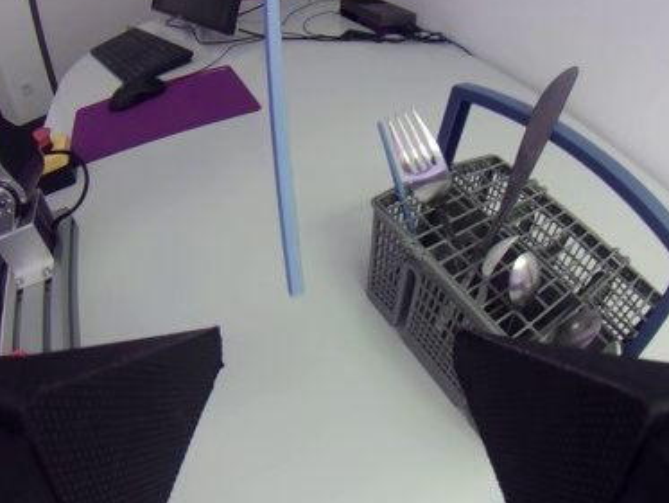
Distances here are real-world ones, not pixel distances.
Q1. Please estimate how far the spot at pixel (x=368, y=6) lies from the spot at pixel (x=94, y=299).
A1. about 1.025 m

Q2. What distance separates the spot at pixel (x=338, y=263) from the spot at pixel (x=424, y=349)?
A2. about 0.140 m

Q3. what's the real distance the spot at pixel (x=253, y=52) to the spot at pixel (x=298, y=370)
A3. about 0.785 m

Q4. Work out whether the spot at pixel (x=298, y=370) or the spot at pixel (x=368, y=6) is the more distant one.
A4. the spot at pixel (x=368, y=6)

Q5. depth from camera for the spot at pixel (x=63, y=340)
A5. about 0.311 m

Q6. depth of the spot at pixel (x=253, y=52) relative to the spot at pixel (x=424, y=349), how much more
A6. about 0.532 m

